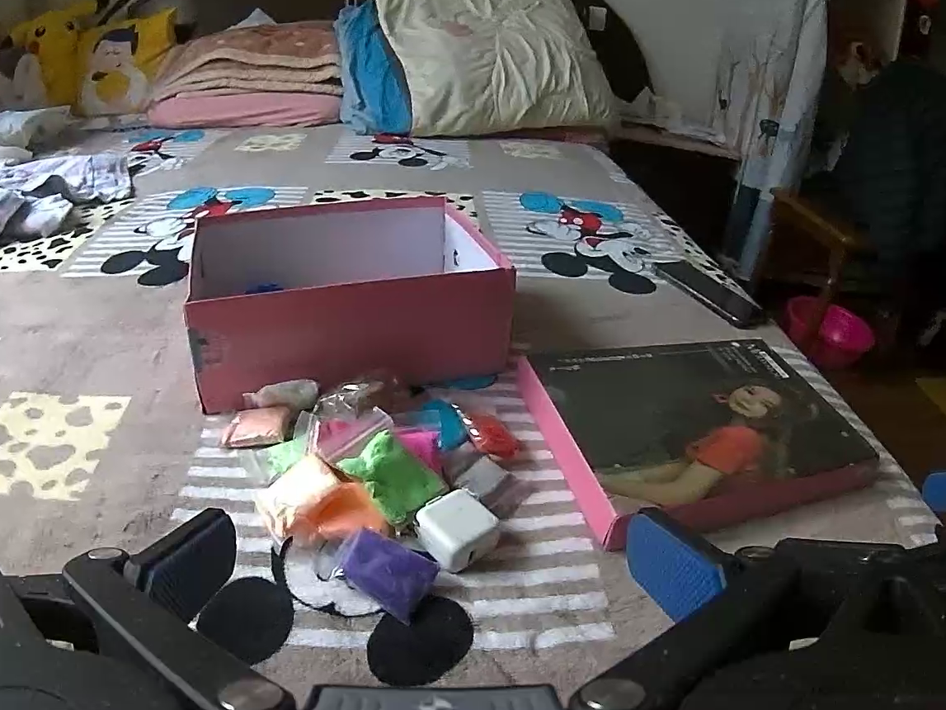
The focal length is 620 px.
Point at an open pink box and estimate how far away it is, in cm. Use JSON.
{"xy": [346, 304], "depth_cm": 48.9}
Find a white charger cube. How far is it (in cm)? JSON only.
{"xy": [459, 531], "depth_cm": 38.7}
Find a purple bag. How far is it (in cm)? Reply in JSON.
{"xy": [388, 572], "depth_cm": 36.5}
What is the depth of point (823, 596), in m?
0.081
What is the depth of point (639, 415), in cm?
48.2
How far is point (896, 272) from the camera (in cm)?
135.7
